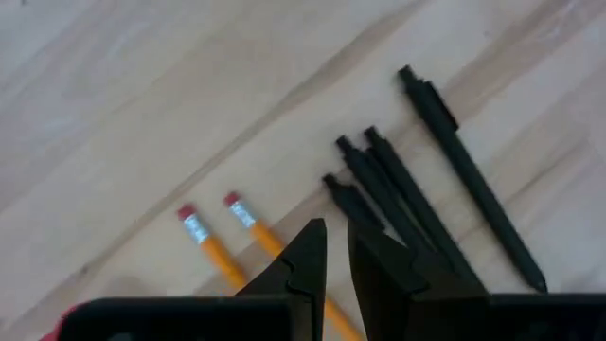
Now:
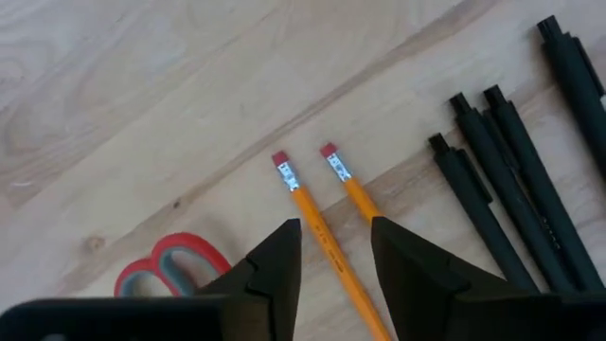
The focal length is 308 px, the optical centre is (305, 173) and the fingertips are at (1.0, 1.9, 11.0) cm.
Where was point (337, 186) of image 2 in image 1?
[244, 232]
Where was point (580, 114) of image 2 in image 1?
[445, 144]
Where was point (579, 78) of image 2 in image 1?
[437, 115]
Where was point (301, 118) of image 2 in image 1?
[203, 172]
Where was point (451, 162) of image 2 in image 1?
[345, 197]
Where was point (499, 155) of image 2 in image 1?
[384, 188]
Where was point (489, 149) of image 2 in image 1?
[374, 183]
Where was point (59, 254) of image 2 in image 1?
out of view
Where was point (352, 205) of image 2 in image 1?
[261, 248]
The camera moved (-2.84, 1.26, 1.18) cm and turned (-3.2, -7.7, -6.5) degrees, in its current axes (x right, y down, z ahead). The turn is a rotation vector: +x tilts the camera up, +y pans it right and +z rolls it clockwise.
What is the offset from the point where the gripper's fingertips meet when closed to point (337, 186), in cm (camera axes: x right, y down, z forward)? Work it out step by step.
In image 1: (244, 232)
Lens distortion: small
Corrected for the turn = (244, 232) rotated by (3.2, 7.7, 6.5) degrees = (281, 209)
Disparity in x = 281 - 337 = -56 px
Pixels from centre = 281 - 305 = -24 px
Depth = (focal length × move right - pixels from centre × move ahead) / disparity = (308 × (-2.84) - (-24) × 1.18) / (-56) = (-874.72 - (-28.32)) / (-56) = -846.4 / (-56) = 15.1 cm
Right of the camera = (x - centre x) × depth / focal length = (337 - 305) × 15.1 / 308 = 1.6 cm
Down from the camera = (y - centre y) × depth / focal length = (186 - 173) × 15.1 / 308 = 0.6 cm
Offset = (right, down, depth) - fingertips = (1.6, 0.6, 15.1) - (1.0, 1.9, 11.0) = (0.6, -1.3, 4.1) cm
Between the fingers? no
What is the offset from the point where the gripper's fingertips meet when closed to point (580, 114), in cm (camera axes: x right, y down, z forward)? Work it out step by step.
In image 1: (445, 144)
Lens distortion: small
Corrected for the turn = (445, 144) rotated by (3.2, 7.7, 6.5) degrees = (503, 144)
Disparity in x = 503 - 580 = -77 px
Pixels from centre = 503 - 305 = 198 px
Depth = (focal length × move right - pixels from centre × move ahead) / disparity = (308 × (-2.84) - 198 × 1.18) / (-77) = (-874.72 - 233.64) / (-77) = -1108.36 / (-77) = 14.4 cm
Right of the camera ≈ 13.1 cm
Down from the camera ≈ -2.8 cm
Offset = (right, down, depth) - fingertips = (13.1, -2.8, 14.4) - (1.0, 1.9, 11.0) = (12.1, -4.7, 3.4) cm
Between the fingers? no
